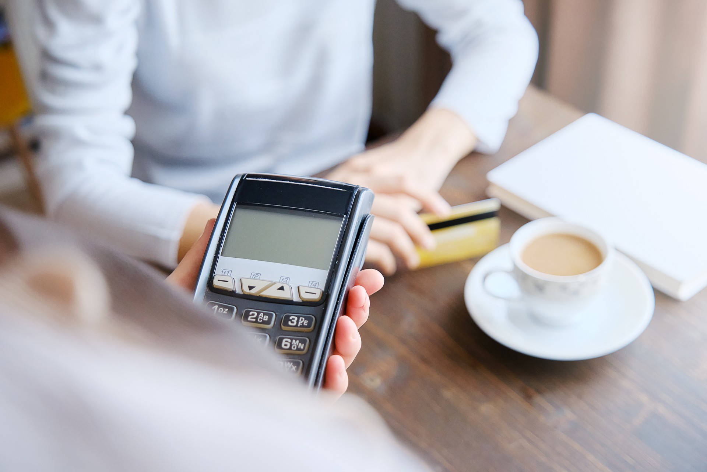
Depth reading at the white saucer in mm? Around 632 millimetres.
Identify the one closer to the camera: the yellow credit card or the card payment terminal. The card payment terminal.
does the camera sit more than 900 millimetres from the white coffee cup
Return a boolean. False
